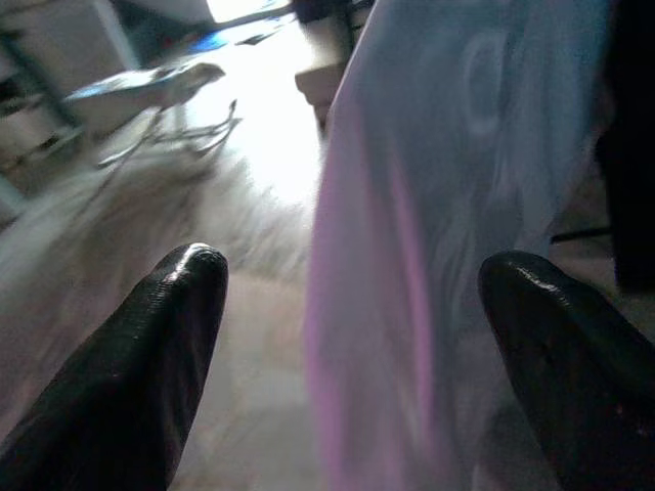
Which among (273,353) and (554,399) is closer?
(554,399)

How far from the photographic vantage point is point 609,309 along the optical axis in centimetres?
6.7

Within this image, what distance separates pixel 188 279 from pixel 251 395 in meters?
0.815

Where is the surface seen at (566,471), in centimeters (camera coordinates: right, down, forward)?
(3.9, 3.8, 6.8)

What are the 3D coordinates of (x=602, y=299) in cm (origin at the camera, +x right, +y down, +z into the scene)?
(4.6, 0.9, 6.9)

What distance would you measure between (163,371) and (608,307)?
7.2cm

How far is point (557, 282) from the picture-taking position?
0.246ft

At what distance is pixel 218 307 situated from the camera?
95 mm

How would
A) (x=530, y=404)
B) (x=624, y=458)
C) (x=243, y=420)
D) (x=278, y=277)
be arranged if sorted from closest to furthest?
(x=624, y=458) < (x=530, y=404) < (x=243, y=420) < (x=278, y=277)

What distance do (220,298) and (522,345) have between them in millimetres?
66

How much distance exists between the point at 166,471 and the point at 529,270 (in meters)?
0.075

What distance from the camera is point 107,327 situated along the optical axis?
65 millimetres

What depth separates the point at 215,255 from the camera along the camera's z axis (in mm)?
94

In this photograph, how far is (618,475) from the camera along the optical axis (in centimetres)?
5.8

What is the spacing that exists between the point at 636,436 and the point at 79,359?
0.253ft

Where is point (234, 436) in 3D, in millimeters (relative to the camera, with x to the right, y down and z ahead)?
(-183, 364, 785)

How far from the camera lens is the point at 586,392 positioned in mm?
63

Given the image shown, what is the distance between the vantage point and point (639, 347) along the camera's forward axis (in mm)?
59

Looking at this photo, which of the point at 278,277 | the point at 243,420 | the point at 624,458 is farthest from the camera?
the point at 278,277

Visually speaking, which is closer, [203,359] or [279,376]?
[203,359]

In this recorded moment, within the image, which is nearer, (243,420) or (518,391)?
(518,391)

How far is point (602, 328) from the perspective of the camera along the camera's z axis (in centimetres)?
6.3
